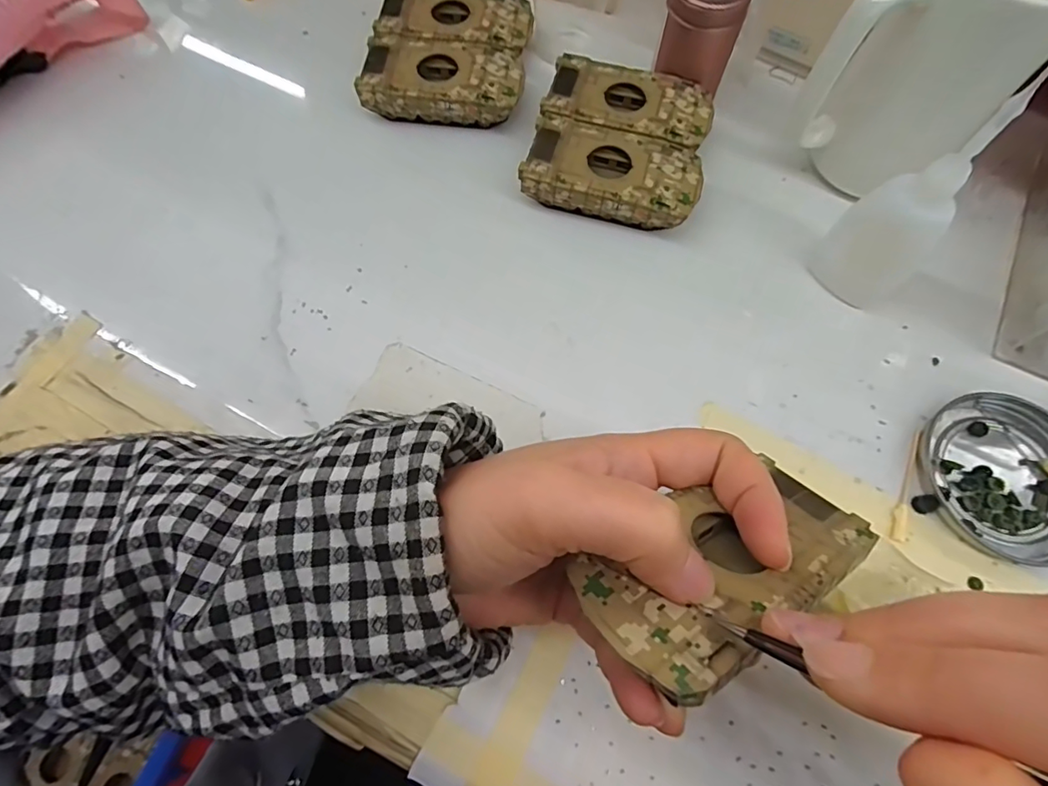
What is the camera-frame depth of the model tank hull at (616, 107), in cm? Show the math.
Opposite edges: (551, 83), (712, 121)
True size across the line of sight ≈ 10.0 cm
Size in the image = √((712 − 551)² + (121 − 83)²) = 165 px
Focal length ≈ 520 px
Depth = focal length × true size / size in the image = 520 × 10.0 / 165 = 31.5 cm
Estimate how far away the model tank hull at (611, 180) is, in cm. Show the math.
Opposite edges: (527, 155), (700, 198)
True size across the line of sight ≈ 10.2 cm
Size in the image = √((700 − 527)² + (198 − 155)²) = 178 px
Depth = focal length × true size / size in the image = 520 × 10.2 / 178 = 29.8 cm
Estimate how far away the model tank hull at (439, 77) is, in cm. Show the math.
Opposite edges: (358, 74), (522, 90)
True size across the line of sight ≈ 10.2 cm
Size in the image = √((522 − 358)² + (90 − 74)²) = 165 px
Depth = focal length × true size / size in the image = 520 × 10.2 / 165 = 32.1 cm
